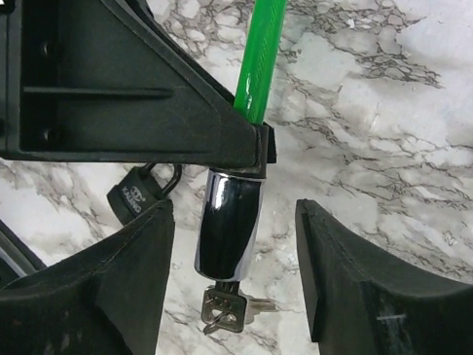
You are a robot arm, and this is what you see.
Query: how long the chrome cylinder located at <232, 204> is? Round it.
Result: 4 centimetres
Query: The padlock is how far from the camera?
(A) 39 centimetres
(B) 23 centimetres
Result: (A)
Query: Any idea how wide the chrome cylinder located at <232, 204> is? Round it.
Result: 2 centimetres
